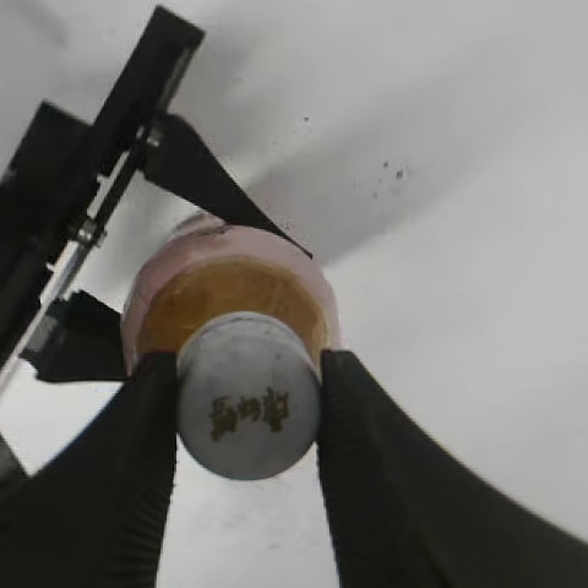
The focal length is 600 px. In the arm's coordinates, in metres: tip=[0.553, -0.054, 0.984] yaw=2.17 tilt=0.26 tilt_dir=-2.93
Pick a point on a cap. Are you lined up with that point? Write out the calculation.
Cap: at (248, 410)
Where the gripper would land: (251, 397)
Gap right in the image ≈ -0.002 m
Gap up in the image ≈ 0.003 m
Image right, in the arm's axes = (cos(yaw), sin(yaw)) = (cos(2.17), sin(2.17)) = (-0.564, 0.826)
Image up, in the arm's axes = (-sin(yaw), cos(yaw)) = (-0.826, -0.564)
Move = gap right × image right + gap up × image up = -0.002 × (-0.564, 0.826) + 0.003 × (-0.826, -0.564) = (-0.001, -0.003) m
Target = tip + move = (0.553, -0.054) + (-0.001, -0.003) = (0.552, -0.057) m
Length of the move = √((-0.001)² + (-0.003)²) = 0.003 m
Lined up (within 0.02 m)? 0.003 < 0.02, so yes
